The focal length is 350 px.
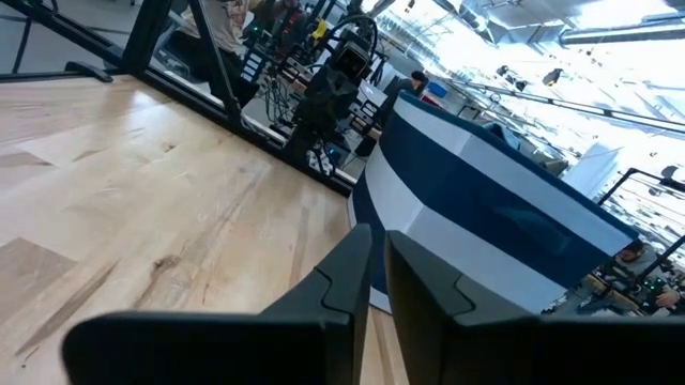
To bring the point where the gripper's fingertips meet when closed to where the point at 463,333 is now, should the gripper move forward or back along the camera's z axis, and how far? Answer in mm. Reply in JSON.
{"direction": "back", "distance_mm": 55}

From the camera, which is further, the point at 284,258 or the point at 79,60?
the point at 79,60

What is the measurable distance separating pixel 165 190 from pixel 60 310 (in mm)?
205

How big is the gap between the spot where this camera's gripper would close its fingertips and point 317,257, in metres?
0.38

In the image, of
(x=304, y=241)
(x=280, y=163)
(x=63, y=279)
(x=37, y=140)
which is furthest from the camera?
(x=280, y=163)

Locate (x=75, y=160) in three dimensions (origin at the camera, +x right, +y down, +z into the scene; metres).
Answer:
(-0.286, -0.035, 0.370)

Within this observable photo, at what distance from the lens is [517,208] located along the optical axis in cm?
38.7

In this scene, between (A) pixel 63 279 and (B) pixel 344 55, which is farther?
(B) pixel 344 55

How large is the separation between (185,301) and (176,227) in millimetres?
105

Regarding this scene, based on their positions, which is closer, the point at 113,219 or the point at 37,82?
the point at 113,219

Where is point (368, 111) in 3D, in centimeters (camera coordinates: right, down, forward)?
(4.7, -14.2, 60.6)

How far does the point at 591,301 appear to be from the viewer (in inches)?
127.45

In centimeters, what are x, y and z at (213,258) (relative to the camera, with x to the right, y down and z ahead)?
(-13.3, 6.8, 36.1)

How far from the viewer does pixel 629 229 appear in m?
0.41

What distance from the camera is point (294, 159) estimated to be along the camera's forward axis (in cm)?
75.8

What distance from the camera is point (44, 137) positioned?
37.4 centimetres

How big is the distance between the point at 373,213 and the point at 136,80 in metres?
0.54

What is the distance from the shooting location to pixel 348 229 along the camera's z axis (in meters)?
0.63

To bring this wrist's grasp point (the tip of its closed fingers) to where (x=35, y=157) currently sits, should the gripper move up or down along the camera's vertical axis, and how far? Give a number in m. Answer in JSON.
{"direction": "up", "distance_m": 0.053}

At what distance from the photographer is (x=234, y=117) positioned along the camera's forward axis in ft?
2.45

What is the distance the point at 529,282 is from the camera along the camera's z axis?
0.43 meters

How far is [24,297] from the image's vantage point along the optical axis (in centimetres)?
22.4

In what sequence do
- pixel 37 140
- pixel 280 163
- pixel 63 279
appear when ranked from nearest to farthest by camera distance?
pixel 63 279
pixel 37 140
pixel 280 163

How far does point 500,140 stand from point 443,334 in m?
0.34

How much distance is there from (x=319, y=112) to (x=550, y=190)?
18.08 inches

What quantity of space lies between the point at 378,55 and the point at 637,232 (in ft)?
1.49

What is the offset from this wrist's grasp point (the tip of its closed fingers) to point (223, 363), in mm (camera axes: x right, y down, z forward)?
(-23, -1, -73)
